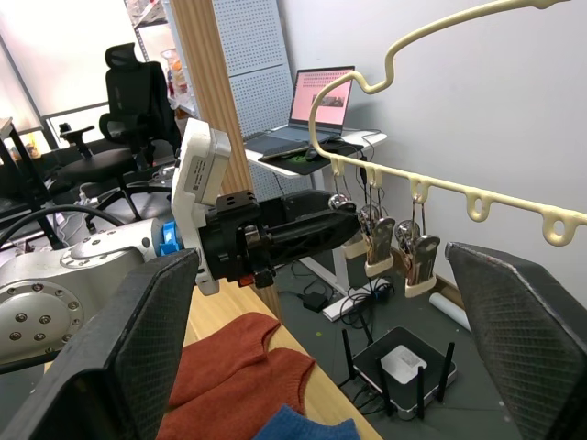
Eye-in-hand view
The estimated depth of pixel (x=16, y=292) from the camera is 7.9 inches.
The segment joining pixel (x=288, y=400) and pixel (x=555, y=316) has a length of 14.3 inches.
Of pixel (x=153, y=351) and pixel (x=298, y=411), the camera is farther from pixel (x=298, y=411).
